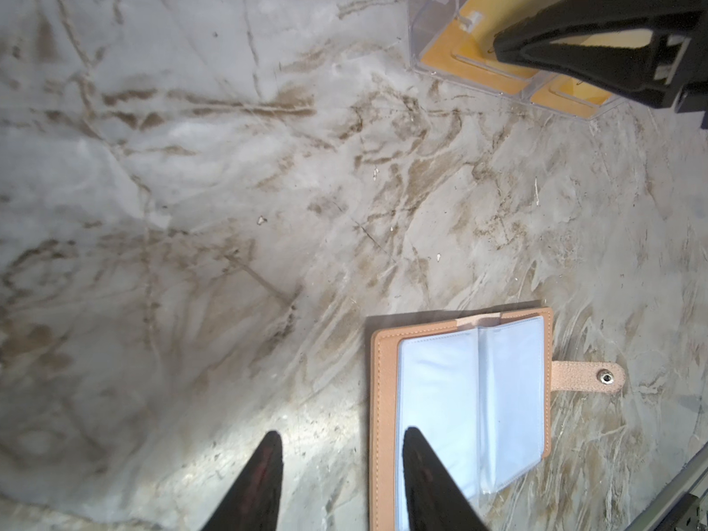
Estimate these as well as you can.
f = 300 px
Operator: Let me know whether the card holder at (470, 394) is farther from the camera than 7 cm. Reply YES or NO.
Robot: YES.
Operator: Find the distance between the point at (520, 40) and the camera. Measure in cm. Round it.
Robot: 15 cm.
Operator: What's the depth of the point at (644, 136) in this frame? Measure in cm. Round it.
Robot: Its depth is about 33 cm.
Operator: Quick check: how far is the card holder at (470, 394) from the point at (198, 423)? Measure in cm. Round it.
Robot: Just about 14 cm.
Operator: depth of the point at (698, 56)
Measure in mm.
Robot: Close to 121 mm.
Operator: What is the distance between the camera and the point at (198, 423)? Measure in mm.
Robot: It's 110 mm away.
